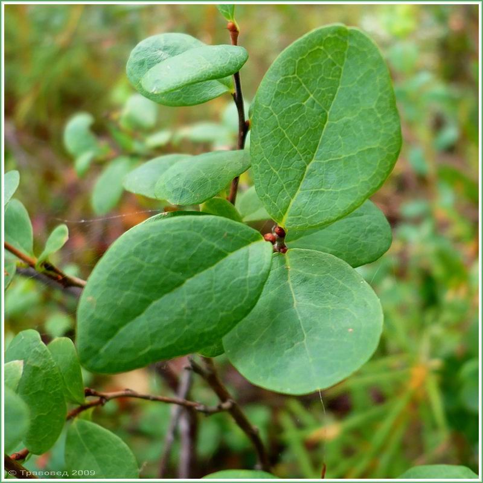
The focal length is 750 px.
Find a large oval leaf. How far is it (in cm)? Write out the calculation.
Pixel: (324, 128)
Opposite edges: (300, 226), (346, 27)
Size in the image = √((346 − 300)² + (226 − 27)²) = 204 px
True size ≈ 2.2 cm
Depth = focal length × true size / size in the image = 750 × 2.2 / 204 = 8.1 cm
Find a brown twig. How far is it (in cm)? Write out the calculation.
Pixel: (239, 110)
Opposite edges: (232, 22), (234, 203)
Size in the image = √((234 − 232)² + (203 − 22)²) = 181 px
True size ≈ 2.3 cm
Depth = focal length × true size / size in the image = 750 × 2.3 / 181 = 9.5 cm
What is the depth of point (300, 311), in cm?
8.1
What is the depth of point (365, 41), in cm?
7.9
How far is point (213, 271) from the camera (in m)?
0.079
